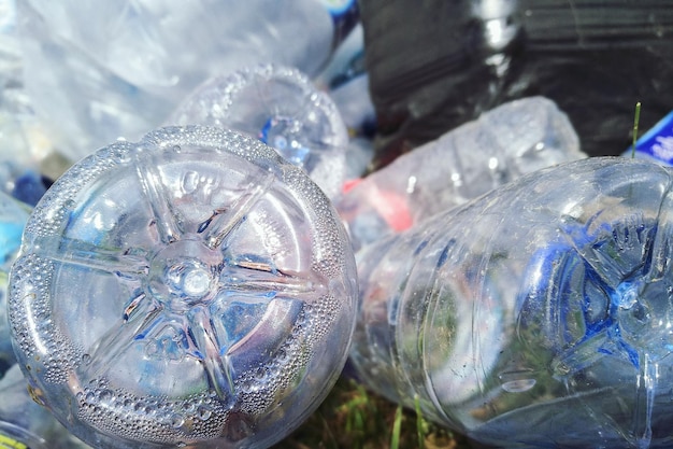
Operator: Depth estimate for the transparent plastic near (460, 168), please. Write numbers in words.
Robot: six hundred fifty-three millimetres
